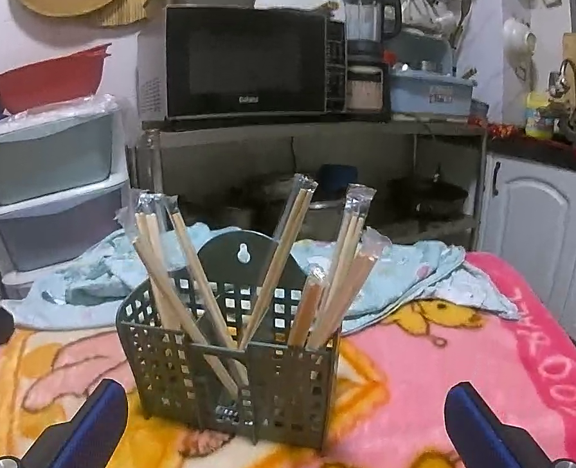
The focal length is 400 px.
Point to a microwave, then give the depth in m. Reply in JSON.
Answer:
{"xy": [251, 60], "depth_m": 0.828}

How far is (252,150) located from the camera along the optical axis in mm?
1279

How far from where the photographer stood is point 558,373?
35.1 centimetres

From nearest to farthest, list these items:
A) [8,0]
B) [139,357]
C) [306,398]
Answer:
1. [306,398]
2. [139,357]
3. [8,0]

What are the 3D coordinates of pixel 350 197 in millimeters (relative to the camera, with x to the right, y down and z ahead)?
(50, -30, 314)

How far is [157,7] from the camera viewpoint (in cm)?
83.3

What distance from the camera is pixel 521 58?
1440 mm

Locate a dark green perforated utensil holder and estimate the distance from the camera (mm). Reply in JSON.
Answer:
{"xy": [235, 369], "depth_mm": 281}

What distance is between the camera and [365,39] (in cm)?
101.8

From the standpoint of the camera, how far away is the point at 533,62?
1523 millimetres

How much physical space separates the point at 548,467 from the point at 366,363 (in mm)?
355

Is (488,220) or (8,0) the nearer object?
(8,0)

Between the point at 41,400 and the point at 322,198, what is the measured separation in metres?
0.844

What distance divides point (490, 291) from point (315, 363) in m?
0.403

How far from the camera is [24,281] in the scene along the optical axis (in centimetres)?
72.2

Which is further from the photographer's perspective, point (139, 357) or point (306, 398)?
point (139, 357)

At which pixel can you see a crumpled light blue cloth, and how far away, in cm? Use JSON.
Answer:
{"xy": [391, 266], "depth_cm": 59.1}

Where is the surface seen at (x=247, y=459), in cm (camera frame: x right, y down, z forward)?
(-3.3, 18.2, 28.2)

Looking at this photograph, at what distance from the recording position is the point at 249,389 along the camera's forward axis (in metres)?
0.285

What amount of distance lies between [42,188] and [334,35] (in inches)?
30.32

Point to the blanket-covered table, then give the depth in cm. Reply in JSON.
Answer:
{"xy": [513, 357], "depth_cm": 39.2}
